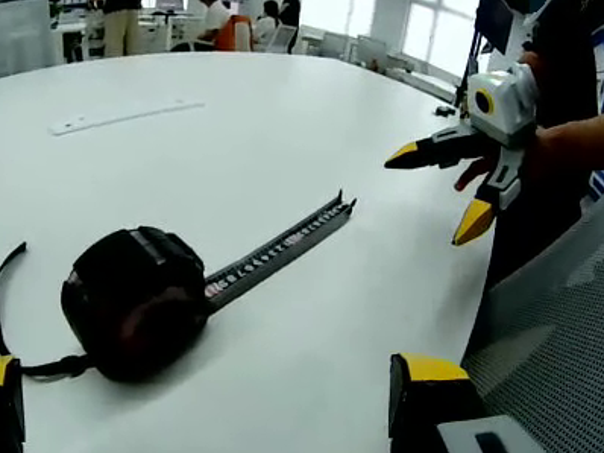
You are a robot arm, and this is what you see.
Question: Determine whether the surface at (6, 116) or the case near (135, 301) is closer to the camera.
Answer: The case near (135, 301) is nearer the lens.

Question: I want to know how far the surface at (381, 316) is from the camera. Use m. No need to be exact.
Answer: 0.27 meters.

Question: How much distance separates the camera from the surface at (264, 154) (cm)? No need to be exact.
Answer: It's 45 centimeters away.

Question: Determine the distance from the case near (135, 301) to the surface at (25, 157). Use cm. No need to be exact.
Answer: Roughly 37 centimeters.

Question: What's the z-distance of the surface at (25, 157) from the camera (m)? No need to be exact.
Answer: I'd estimate 0.31 meters.

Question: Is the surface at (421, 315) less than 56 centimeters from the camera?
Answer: yes

